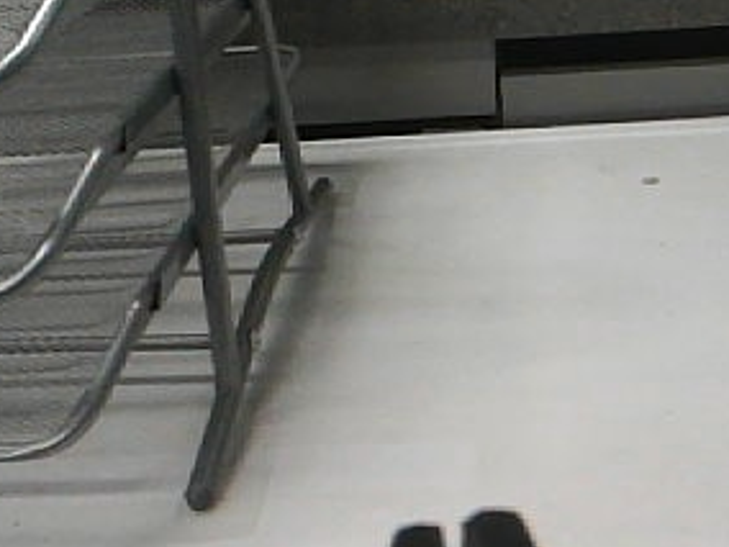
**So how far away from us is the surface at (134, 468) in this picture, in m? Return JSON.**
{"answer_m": 0.473}

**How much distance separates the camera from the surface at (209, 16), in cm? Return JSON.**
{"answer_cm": 52.2}

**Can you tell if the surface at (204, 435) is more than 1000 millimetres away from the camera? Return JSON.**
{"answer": false}

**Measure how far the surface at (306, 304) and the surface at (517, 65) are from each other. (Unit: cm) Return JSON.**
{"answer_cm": 24.4}

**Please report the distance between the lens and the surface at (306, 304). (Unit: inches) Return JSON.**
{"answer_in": 22.6}

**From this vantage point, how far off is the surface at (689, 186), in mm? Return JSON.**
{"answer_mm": 642}

